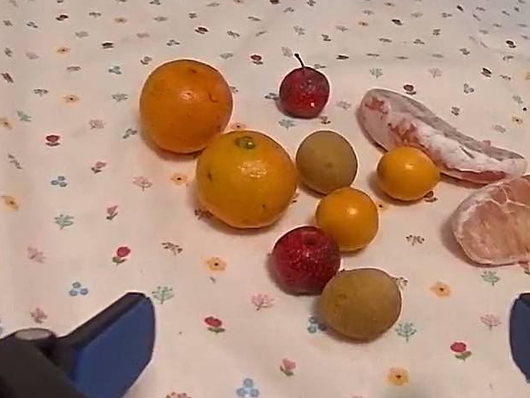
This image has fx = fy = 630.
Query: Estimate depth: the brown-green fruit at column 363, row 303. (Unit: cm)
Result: 21.1 centimetres or so.
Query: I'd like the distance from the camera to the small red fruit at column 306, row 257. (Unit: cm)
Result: The depth is 22.5 centimetres.
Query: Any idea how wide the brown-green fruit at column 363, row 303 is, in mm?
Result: The brown-green fruit at column 363, row 303: about 29 millimetres.
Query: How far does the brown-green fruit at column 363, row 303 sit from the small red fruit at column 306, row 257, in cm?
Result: I get 2.8 centimetres.
